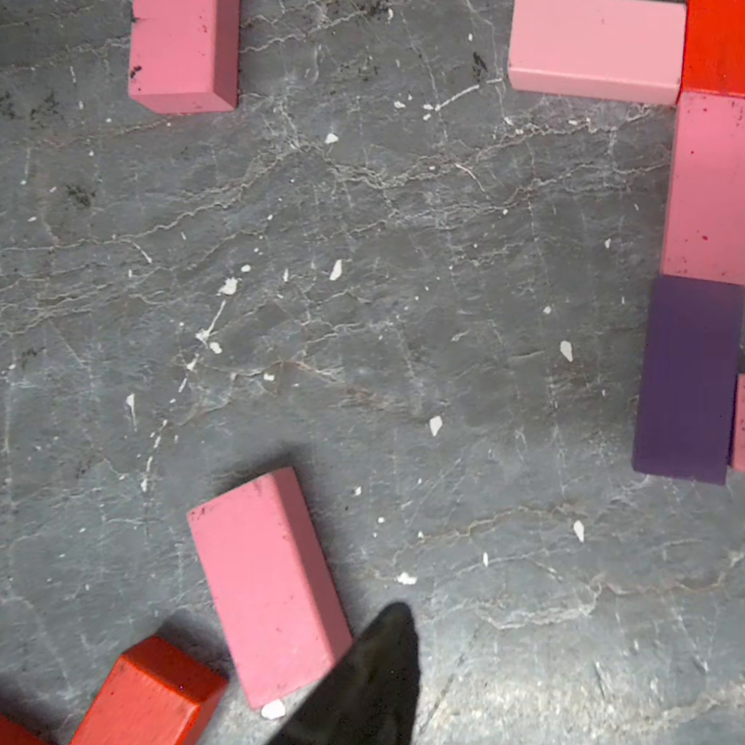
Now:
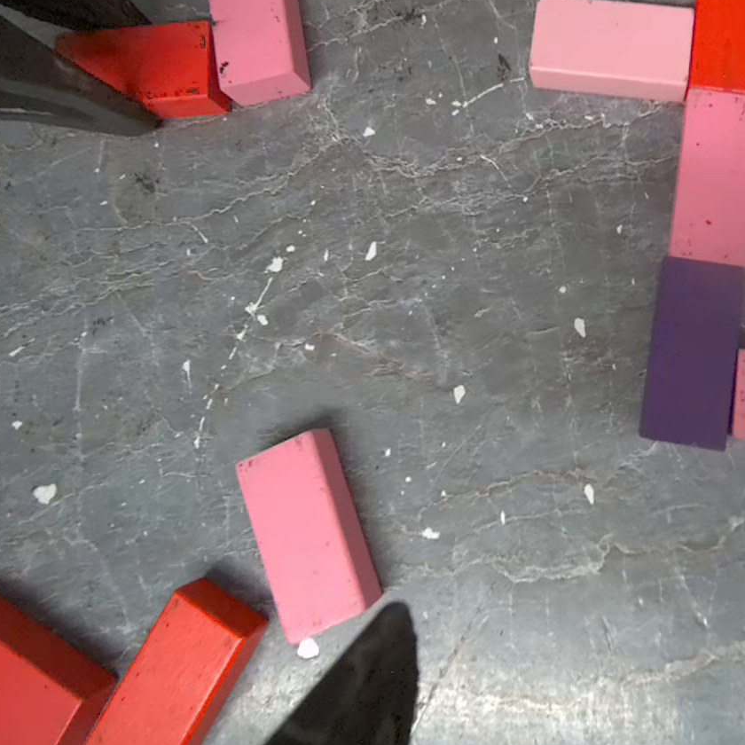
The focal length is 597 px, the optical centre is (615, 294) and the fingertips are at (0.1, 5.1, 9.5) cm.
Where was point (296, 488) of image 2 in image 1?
[256, 536]
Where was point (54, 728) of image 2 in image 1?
out of view
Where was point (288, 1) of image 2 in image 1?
[225, 7]
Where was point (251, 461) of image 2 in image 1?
[204, 508]
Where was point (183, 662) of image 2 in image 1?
[130, 735]
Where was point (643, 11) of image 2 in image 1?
[630, 7]
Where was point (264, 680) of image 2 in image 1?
out of view
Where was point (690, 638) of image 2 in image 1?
[689, 682]
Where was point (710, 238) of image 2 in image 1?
[707, 254]
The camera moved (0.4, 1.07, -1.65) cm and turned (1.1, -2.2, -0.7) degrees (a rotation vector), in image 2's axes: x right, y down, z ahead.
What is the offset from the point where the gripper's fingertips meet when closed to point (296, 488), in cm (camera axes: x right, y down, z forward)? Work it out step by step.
Match in image 1: (256, 536)
Lens distortion: small
With the camera's turn undone = (256, 536) rotated by (-1.1, 2.2, 0.7) degrees = (281, 540)
Shift in y = 540 - 488 = 52 px
Pixels from centre = 540 - 294 = 246 px
Depth = (focal length * move down - pixels from centre * move ahead) / shift = (597 * 1.07 - 246 * (-1.65)) / 52 = (638.79 - (-405.9)) / 52 = 1044.69 / 52 = 20.1 cm
Right of the camera: about -10.8 cm
Down from the camera: about 6.1 cm
Offset = (right, down, depth) - fingertips = (-10.8, 6.1, 20.1) - (0.1, 5.1, 9.5) = (-10.9, 1.0, 10.6) cm
If I closed now, would that point be between the fingertips? no
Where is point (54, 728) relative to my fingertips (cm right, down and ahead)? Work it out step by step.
Match in image 1: out of view, so can't triangulate
Depth by eye: about 19.6 cm
Right of the camera: about -18.4 cm
Down from the camera: about 13.3 cm
Offset = (right, down, depth) - fingertips = (-18.4, 13.3, 19.6) - (0.1, 5.1, 9.5) = (-18.5, 8.2, 10.1) cm
If I closed now, would that point be between the fingertips? no
